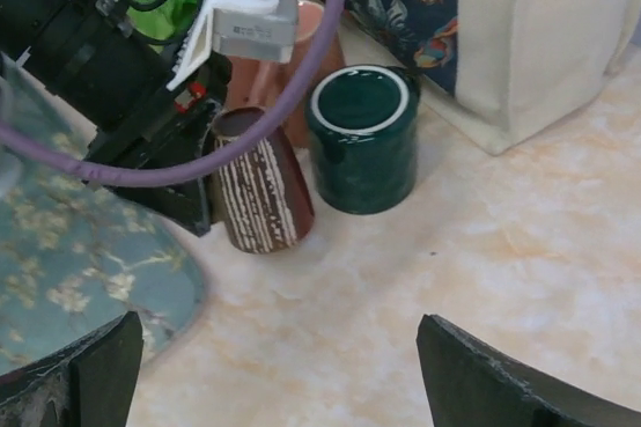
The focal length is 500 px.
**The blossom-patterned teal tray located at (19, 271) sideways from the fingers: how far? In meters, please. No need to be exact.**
0.23 meters to the left, more or less.

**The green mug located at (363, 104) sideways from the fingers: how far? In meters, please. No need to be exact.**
0.05 meters to the right, more or less.

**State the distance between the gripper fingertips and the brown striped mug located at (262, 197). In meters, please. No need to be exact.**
About 0.18 meters from the brown striped mug located at (262, 197).

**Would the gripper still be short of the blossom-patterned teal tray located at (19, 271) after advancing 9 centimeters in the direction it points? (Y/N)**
Y

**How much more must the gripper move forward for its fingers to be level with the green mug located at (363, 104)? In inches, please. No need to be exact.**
9 inches from the fingertips.

